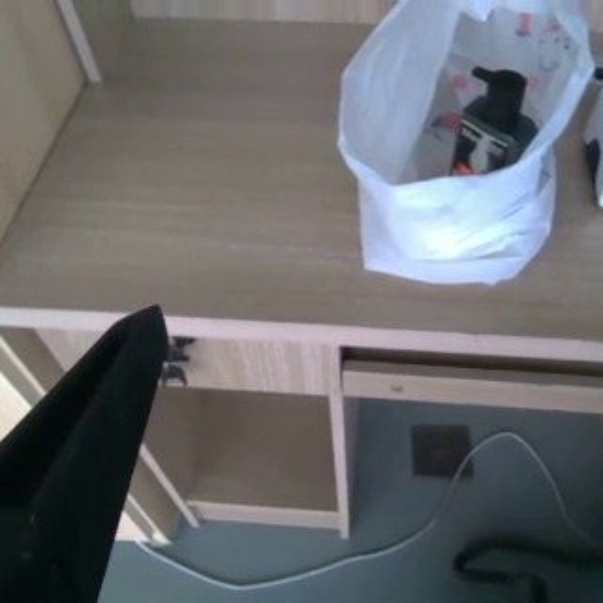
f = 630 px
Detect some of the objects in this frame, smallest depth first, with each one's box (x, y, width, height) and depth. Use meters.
- black bottle: [451, 68, 86, 107], 0.500 m
- white plastic bag: [338, 0, 256, 284], 0.574 m

